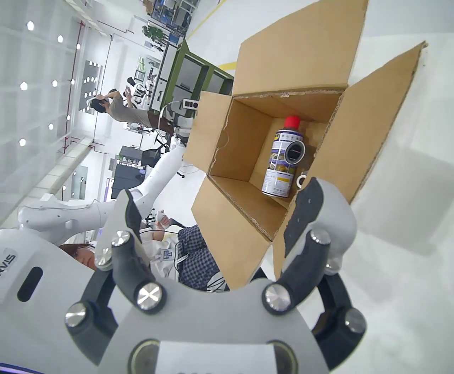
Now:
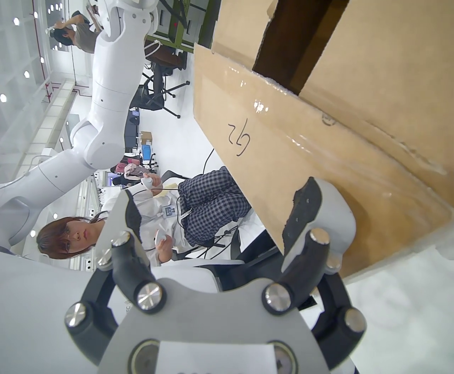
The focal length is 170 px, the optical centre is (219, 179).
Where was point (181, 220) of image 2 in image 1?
[177, 264]
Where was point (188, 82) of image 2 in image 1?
hidden
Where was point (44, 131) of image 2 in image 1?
[51, 178]
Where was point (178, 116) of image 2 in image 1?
[183, 176]
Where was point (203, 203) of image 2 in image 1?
[200, 248]
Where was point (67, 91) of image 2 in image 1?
[84, 146]
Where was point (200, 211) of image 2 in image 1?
[196, 256]
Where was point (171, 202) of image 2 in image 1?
[170, 246]
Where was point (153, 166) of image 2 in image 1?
[150, 221]
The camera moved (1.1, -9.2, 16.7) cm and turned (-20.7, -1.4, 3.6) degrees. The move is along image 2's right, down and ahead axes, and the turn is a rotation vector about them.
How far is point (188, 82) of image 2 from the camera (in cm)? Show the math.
Match in image 1: hidden, so can't triangulate
Estimated depth ≈ 231.6 cm
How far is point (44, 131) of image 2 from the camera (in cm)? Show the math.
Match in image 1: (51, 178)
Lens distortion: too large to triangulate
Estimated depth ≈ 463.2 cm
